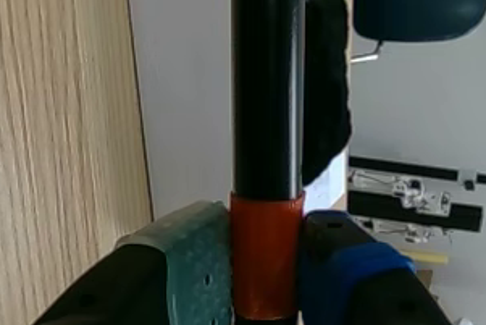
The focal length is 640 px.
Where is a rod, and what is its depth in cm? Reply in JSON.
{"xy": [265, 25], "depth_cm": 10.5}
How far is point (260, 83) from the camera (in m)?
0.108
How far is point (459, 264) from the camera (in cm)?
247.1
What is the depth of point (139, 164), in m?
0.339
